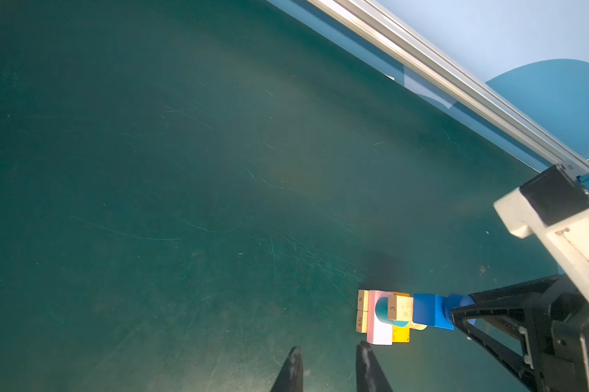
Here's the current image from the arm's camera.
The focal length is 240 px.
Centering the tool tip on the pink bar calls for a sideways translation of 6.4 cm to the right.
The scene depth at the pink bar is 29.2 cm.
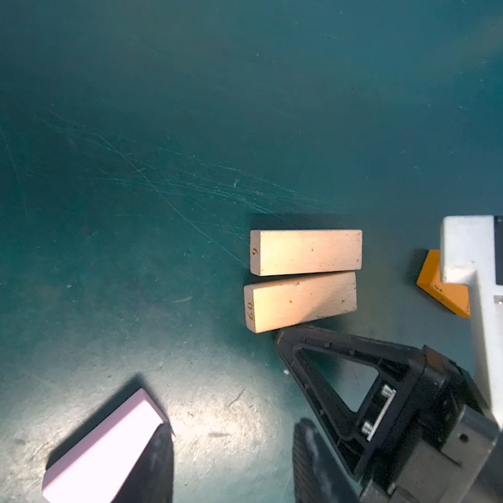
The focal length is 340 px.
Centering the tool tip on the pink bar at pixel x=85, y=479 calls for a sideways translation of 7.2 cm to the left.
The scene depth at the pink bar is 16.7 cm.
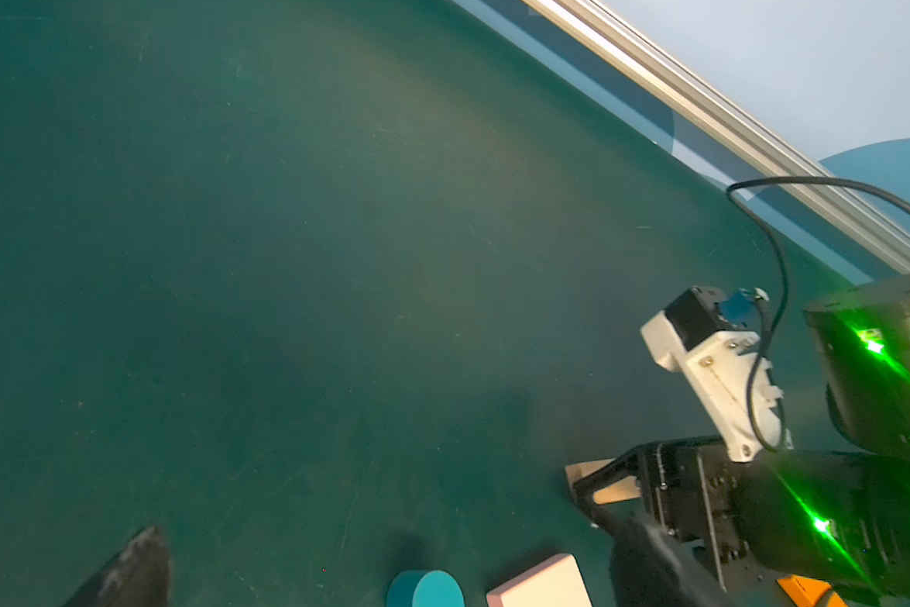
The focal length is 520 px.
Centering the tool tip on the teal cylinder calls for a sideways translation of 1.7 cm to the right.
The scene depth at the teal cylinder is 25.3 cm.
